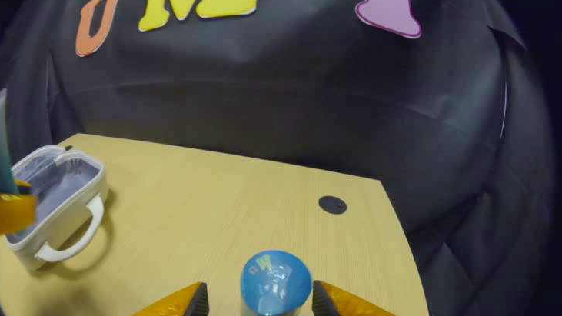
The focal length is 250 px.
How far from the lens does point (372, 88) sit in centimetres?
46.2

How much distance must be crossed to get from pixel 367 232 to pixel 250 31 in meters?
0.488

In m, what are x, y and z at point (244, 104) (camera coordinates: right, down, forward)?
(-0.079, -0.137, 0.523)

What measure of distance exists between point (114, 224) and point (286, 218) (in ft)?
0.945

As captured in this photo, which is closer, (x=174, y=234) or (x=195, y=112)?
(x=174, y=234)

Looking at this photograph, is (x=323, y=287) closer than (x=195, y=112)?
Yes

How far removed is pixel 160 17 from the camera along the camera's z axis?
0.446 m

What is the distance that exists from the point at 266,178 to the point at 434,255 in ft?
2.250

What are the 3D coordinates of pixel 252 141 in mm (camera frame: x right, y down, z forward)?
(-67, -46, 570)

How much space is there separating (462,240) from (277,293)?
0.782 meters

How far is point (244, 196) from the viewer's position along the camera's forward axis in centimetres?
43.2

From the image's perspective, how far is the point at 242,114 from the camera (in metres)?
0.537

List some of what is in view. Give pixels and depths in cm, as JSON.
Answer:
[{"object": "bottle", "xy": [271, 297], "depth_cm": 9.4}]

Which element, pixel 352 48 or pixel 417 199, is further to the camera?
pixel 417 199

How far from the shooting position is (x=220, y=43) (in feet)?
1.496

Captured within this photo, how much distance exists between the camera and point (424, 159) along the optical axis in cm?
51.1

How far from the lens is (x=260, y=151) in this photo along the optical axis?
0.580m

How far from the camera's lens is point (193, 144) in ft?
1.996
